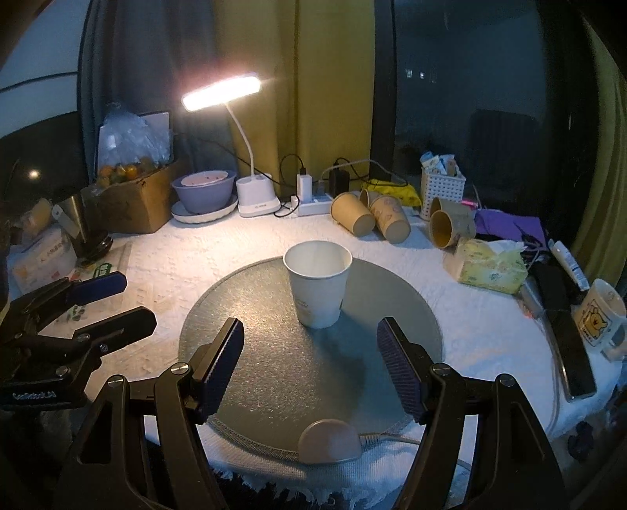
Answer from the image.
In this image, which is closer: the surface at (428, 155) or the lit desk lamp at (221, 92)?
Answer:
the lit desk lamp at (221, 92)
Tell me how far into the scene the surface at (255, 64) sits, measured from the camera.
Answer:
415 millimeters
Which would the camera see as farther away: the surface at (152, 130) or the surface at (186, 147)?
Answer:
the surface at (186, 147)
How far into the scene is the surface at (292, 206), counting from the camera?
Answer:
581 millimeters
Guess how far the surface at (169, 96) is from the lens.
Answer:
479 millimeters
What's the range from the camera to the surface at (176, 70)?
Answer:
428 millimeters
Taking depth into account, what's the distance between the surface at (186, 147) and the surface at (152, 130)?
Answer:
123 millimeters
